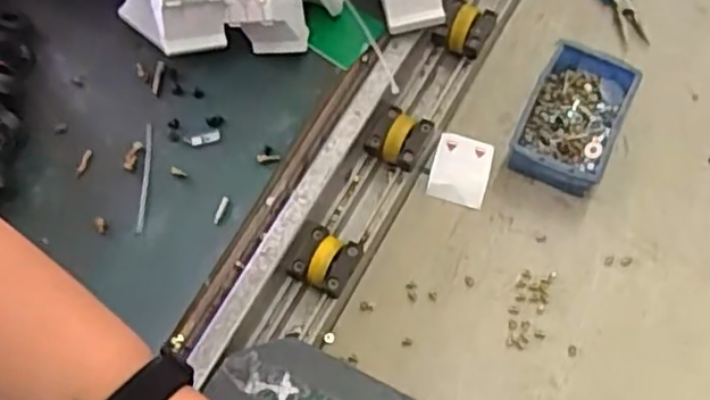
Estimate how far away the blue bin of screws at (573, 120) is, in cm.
74.6
